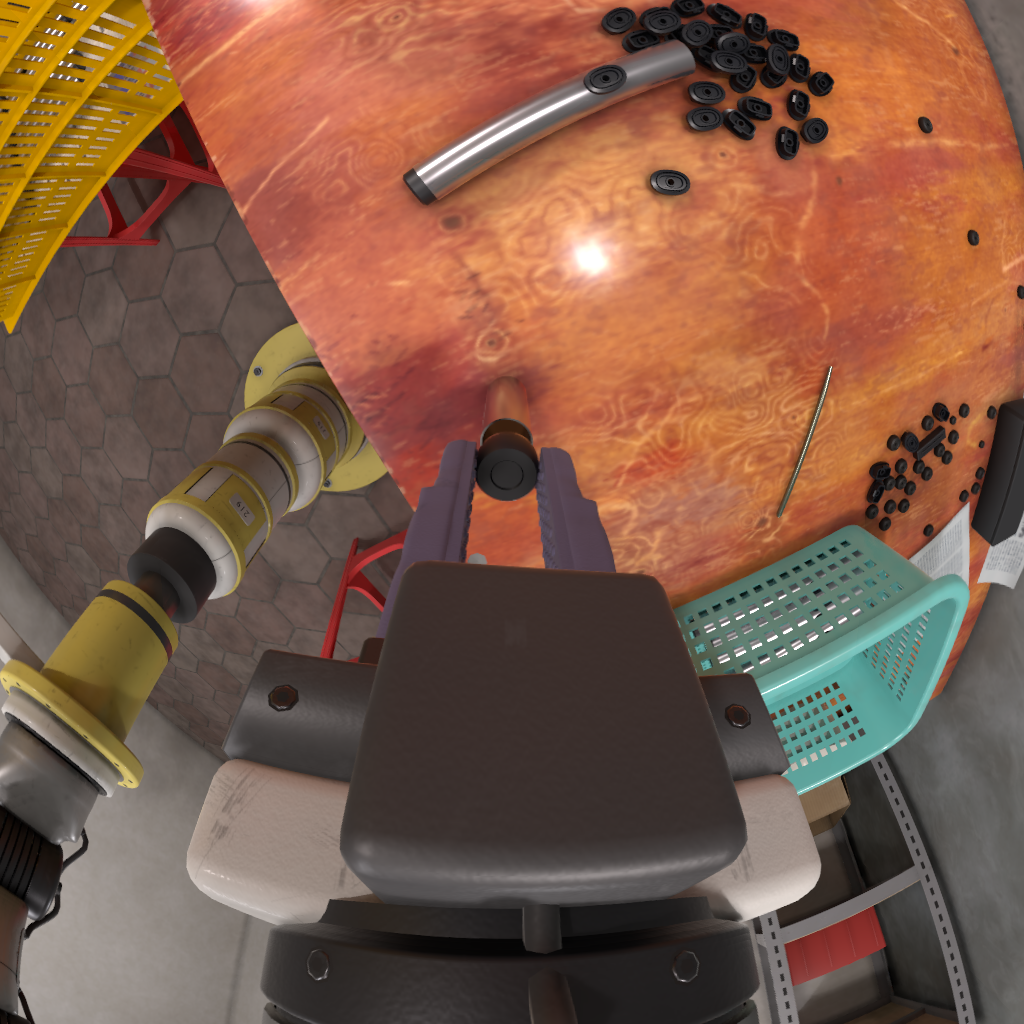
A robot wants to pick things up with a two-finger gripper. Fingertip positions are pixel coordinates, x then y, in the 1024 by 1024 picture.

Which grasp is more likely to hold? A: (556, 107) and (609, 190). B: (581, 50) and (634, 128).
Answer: B

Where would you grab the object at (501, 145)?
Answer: [[527, 83], [575, 146]]

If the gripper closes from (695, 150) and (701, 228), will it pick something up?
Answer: No

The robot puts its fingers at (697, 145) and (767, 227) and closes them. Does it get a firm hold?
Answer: No

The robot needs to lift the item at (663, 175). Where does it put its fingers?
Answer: [[663, 153], [670, 215]]

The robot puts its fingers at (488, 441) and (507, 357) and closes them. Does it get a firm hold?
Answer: Yes

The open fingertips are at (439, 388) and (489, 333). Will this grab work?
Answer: No

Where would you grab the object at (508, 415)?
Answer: [[504, 430], [512, 372]]

